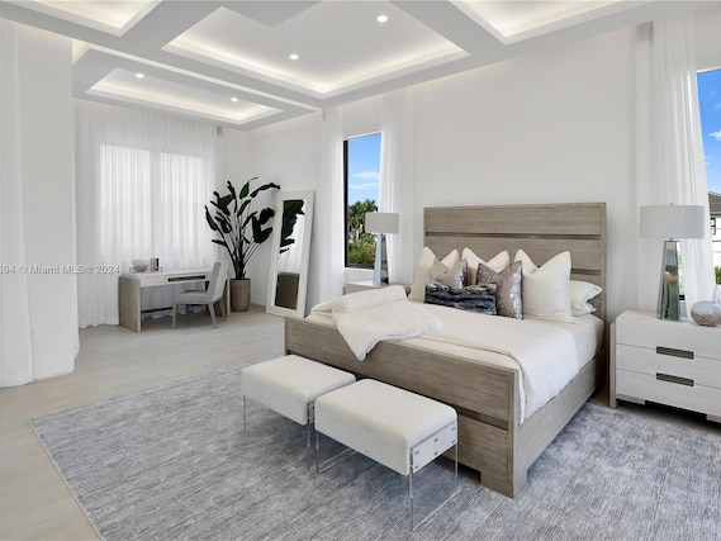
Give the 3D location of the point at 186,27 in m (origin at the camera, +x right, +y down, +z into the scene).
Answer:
(-1.32, -1.85, 3.28)

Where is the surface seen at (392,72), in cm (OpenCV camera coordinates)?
(32, -199, 431)

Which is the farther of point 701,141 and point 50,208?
point 50,208

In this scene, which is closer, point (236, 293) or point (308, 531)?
point (308, 531)

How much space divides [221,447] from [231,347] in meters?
2.17

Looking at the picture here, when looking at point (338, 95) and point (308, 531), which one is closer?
point (308, 531)

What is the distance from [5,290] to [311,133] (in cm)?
399

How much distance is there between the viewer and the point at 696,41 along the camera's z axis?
3.08 meters

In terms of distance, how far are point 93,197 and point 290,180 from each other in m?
2.58

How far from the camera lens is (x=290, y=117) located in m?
5.95

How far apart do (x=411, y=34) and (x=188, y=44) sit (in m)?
2.03

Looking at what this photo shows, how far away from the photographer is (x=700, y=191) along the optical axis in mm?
3045

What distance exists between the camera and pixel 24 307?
11.3 ft

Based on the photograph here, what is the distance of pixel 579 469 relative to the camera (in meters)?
2.29

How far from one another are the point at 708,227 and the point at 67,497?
4215 millimetres

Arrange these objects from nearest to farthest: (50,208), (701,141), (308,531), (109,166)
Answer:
(308,531) → (701,141) → (50,208) → (109,166)

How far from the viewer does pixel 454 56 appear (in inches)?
149

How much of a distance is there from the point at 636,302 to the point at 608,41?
211cm

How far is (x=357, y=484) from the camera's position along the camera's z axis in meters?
2.16

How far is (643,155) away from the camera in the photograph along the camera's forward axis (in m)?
3.27

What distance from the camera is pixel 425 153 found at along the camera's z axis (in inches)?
185

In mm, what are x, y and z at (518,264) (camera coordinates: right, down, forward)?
(1242, -50, 3360)

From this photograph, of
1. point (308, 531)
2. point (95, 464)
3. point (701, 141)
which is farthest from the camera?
point (701, 141)
